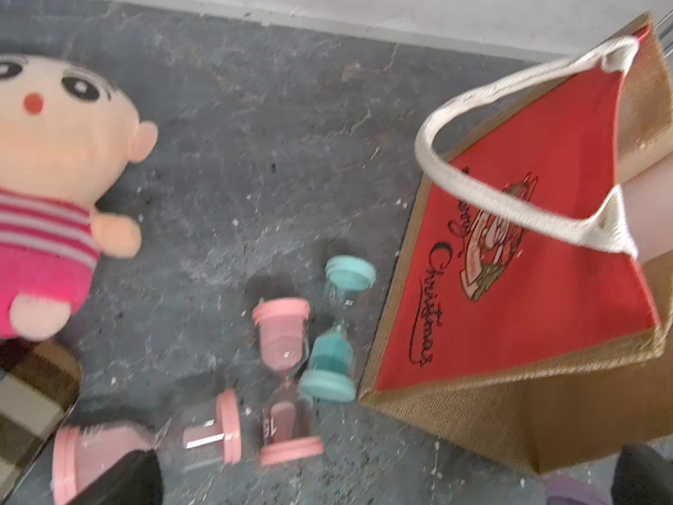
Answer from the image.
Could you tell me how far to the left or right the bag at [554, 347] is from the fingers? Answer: 3.5 inches to the right
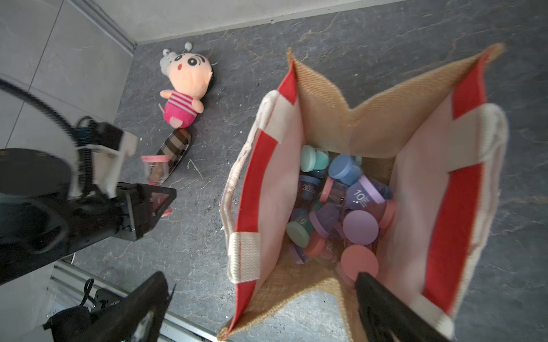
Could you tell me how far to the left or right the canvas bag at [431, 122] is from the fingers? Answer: 6.3 inches to the right
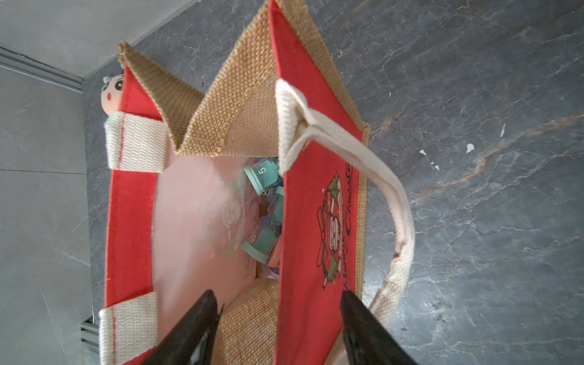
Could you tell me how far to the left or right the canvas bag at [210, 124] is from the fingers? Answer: 1.7 inches to the left
